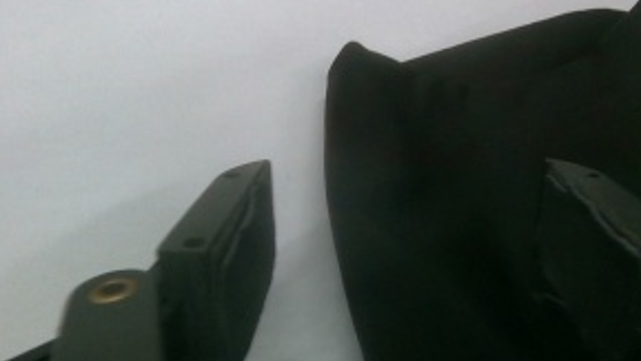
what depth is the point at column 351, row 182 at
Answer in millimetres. Roughly 126 mm from the viewpoint.
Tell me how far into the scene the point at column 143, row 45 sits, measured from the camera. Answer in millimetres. I'd say 160 mm.
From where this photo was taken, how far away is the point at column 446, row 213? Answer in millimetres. Estimated at 127 mm.
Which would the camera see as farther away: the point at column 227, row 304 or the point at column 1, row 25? I'd go with the point at column 1, row 25.
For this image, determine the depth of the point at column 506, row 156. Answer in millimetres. It's 150 mm away.
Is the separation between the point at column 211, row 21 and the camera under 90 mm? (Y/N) N
